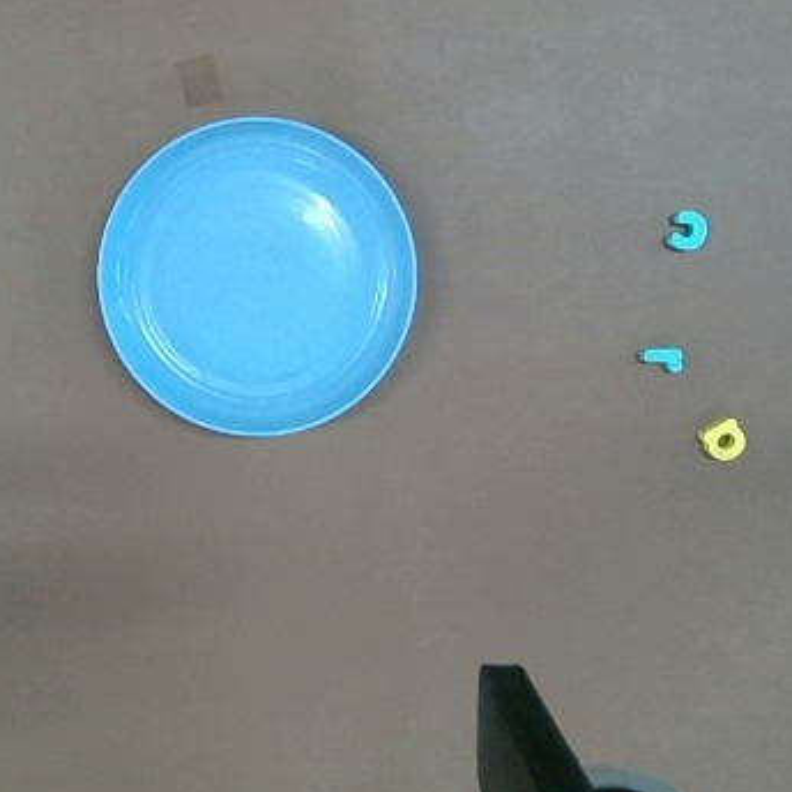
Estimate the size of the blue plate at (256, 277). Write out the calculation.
Actual size ≈ 20.0 cm
Opposite edges: (95, 277), (417, 277)
Size in pixels = 417 − 95 = 322 px
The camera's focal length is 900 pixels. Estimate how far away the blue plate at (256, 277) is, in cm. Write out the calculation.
Distance from the camera = focal length × actual size ÷ size in pixels = 900 × 20.0 ÷ 322 = 55.9 cm
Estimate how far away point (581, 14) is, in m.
0.56
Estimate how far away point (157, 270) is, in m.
0.57
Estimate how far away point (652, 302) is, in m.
0.58
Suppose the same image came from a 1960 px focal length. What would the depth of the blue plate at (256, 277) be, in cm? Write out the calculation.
Distance from the camera = focal length × actual size ÷ size in pixels = 1960 × 20.0 ÷ 322 = 121.7 cm
